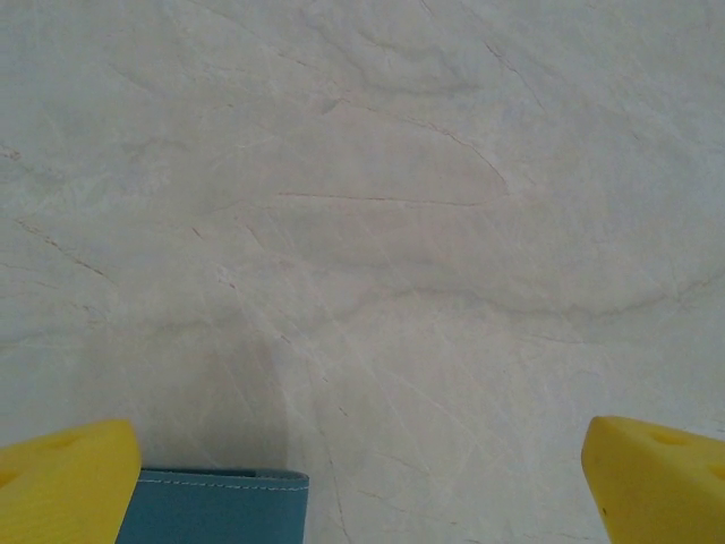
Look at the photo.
In this image, which is closer: the spot at pixel <202, 432> or the spot at pixel <650, 455>?
Answer: the spot at pixel <650, 455>
Which sits in front relative to the camera, the spot at pixel <62, 405> or the spot at pixel <338, 27>?
Answer: the spot at pixel <62, 405>
What is the distance between the spot at pixel <578, 423> and the spot at pixel <62, 405>, measured point to point?
Answer: ~8.8 inches
